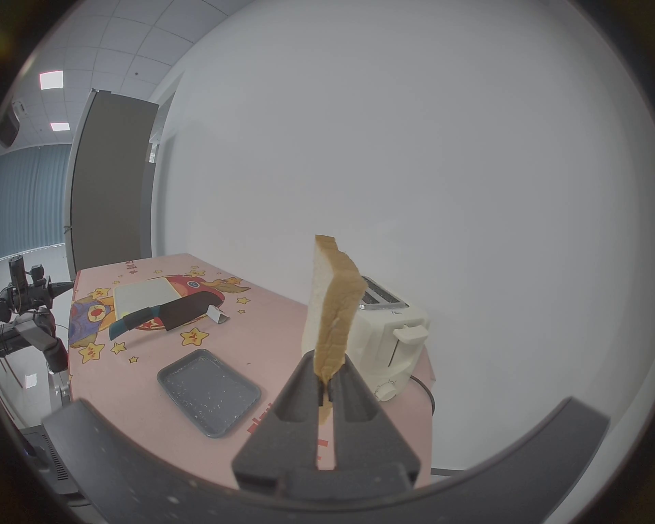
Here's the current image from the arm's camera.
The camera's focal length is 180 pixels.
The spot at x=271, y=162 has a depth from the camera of 51.7 centimetres.
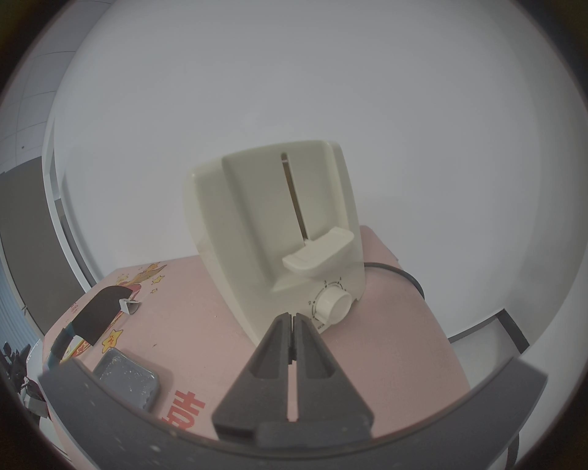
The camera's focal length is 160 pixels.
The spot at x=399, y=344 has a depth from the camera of 10.0 centimetres.
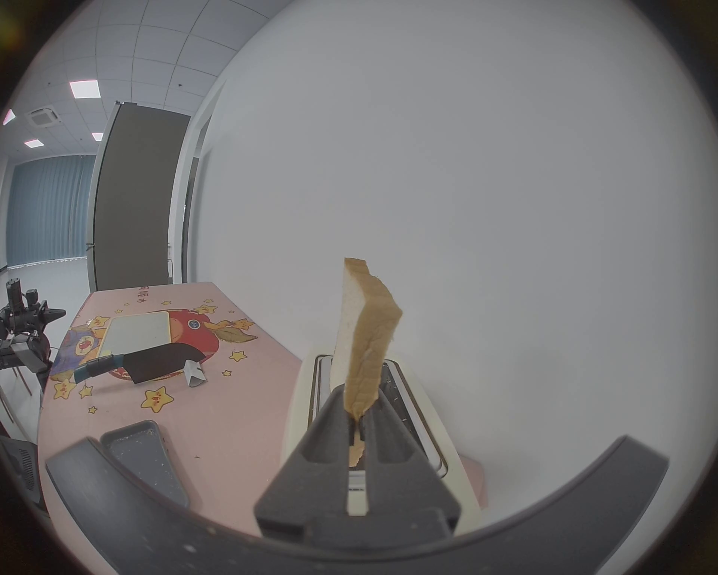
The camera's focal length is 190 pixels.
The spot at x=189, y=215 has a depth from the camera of 120.2 centimetres.
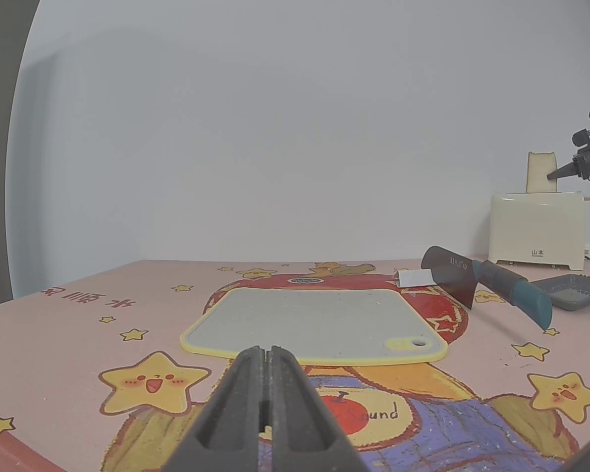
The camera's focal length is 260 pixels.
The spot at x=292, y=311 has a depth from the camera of 31.2 centimetres.
